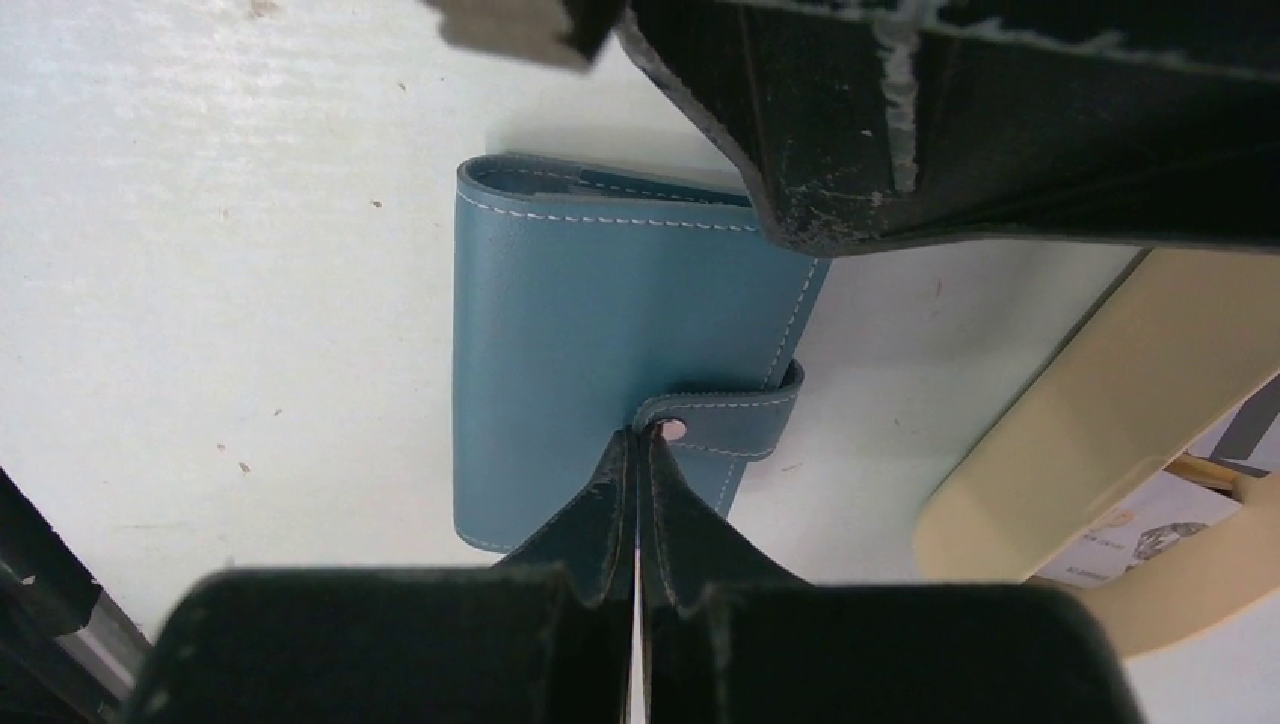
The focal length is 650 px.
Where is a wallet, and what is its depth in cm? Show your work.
Position in the image: (633, 305)
Opposite edges: (454, 352), (791, 357)
Apparent size = √((791 − 454)² + (357 − 352)²) = 337 px
Actual size ≈ 7.3 cm
Depth = focal length × actual size ÷ apparent size = 650 × 7.3 ÷ 337 = 14.1 cm
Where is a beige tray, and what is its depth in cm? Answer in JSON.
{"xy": [1170, 355], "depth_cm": 14.2}
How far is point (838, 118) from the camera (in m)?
0.074
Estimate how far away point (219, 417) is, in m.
0.158
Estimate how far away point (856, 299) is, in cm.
15.6
